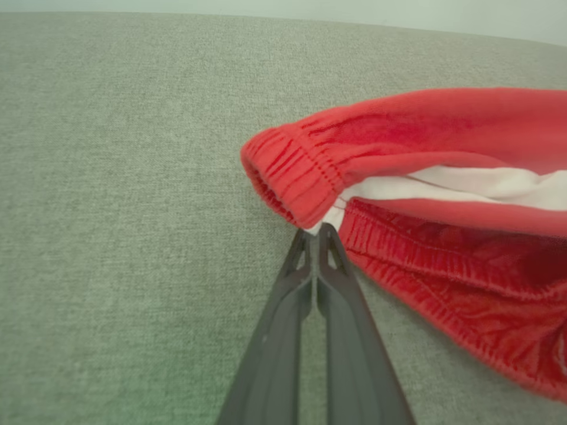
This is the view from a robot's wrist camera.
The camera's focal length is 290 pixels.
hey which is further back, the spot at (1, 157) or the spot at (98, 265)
the spot at (1, 157)

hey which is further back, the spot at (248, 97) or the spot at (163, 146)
the spot at (248, 97)

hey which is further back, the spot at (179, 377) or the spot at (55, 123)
the spot at (55, 123)

